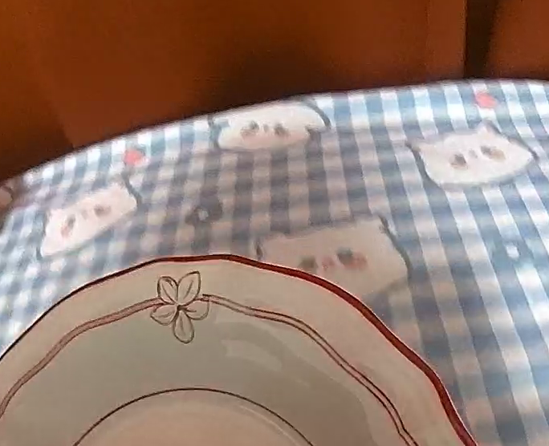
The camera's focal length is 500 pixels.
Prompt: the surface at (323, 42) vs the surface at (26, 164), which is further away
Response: The surface at (26, 164) is deeper.

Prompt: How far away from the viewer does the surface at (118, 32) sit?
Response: Close to 420 mm.

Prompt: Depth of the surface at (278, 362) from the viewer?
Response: About 121 mm.

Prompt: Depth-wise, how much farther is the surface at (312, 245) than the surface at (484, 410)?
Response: About 111 mm further away.

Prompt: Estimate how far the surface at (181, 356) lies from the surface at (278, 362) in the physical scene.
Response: Somewhere around 31 mm.

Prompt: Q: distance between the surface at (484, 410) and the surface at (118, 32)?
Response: Approximately 425 mm.

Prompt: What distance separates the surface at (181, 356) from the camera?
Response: Roughly 135 mm from the viewpoint.

